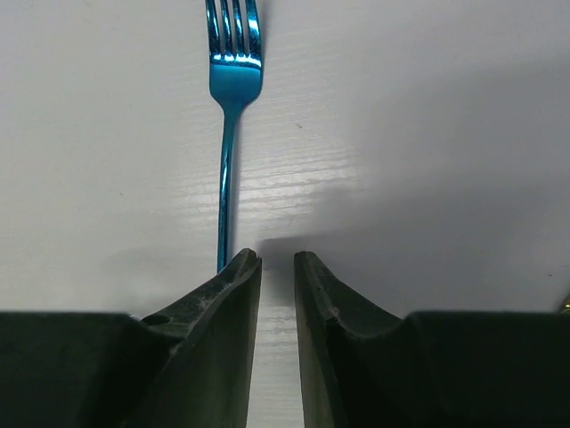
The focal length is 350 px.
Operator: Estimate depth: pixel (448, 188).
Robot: It's about 13.4 cm away.
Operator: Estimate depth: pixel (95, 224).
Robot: It's about 17.8 cm away.
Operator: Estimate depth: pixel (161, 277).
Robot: It's about 17.2 cm away.
